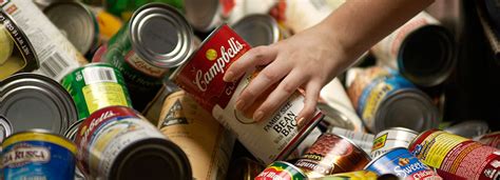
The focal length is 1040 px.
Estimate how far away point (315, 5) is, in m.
1.289
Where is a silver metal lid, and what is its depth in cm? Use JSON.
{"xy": [160, 35], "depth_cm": 104.5}
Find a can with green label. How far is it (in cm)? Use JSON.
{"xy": [96, 87], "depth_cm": 98.6}
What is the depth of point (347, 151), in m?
0.933
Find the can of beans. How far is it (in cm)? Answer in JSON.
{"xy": [227, 93], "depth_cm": 93.9}
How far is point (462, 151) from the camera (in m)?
0.920
